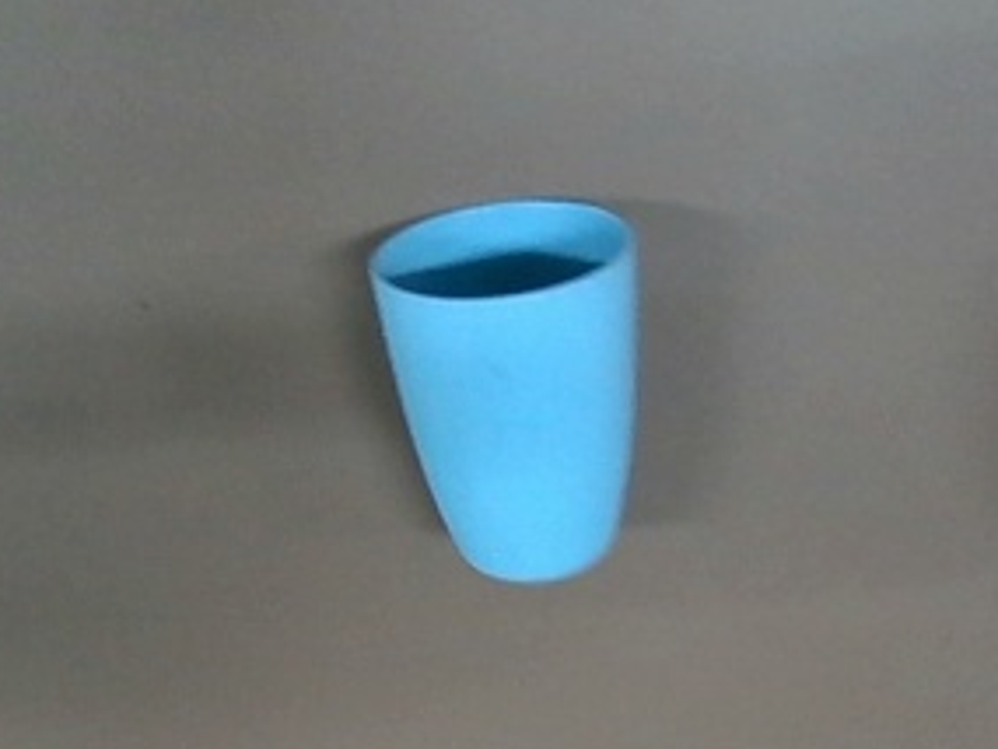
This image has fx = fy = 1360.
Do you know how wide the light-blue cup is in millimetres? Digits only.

70

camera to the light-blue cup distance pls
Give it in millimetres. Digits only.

404

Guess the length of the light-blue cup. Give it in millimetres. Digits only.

121

